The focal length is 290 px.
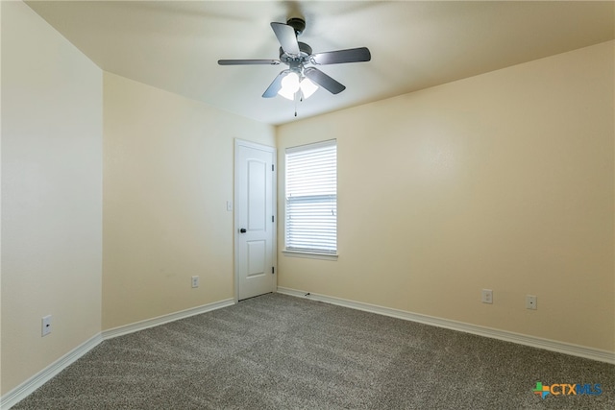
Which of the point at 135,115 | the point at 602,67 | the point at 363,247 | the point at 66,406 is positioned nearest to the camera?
the point at 66,406

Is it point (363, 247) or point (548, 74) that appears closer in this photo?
point (548, 74)

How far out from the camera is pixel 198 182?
3.39m

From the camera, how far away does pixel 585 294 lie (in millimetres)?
2295

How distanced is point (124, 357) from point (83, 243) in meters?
0.98

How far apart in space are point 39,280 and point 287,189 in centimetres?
287

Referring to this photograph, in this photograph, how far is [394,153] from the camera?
3289 millimetres

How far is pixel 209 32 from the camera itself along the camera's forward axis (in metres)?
2.11

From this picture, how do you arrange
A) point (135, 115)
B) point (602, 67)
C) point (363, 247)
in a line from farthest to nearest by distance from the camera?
point (363, 247) > point (135, 115) > point (602, 67)

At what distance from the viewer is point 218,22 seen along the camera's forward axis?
201 cm

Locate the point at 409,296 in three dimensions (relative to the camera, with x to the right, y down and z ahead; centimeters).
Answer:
(111, 99, 315)

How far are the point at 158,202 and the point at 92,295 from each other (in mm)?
1005

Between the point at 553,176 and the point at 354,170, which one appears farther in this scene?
the point at 354,170

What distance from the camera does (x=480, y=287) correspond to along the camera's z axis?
9.01 feet

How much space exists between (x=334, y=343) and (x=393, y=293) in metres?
1.03

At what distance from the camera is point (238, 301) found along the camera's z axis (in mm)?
3750

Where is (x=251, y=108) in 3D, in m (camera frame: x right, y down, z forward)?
(-0.69, -1.20, 3.59)

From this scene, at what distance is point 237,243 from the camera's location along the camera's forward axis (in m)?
3.79

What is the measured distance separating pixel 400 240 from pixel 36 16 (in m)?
3.51

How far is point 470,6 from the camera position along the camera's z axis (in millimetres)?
1869

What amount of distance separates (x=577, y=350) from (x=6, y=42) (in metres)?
4.52

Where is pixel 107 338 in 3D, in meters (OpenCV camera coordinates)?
(-1.81, 1.20, 2.62)
